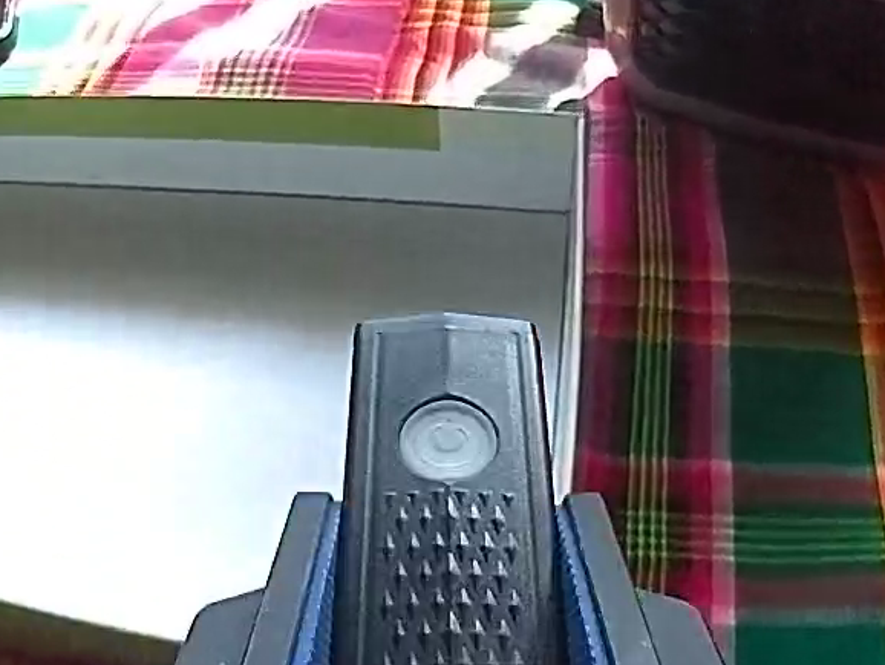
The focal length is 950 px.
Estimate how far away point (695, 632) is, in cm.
8.7
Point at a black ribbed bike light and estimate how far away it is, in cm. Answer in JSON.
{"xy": [450, 535], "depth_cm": 11.1}
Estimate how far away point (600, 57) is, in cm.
31.6
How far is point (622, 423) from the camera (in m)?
0.219
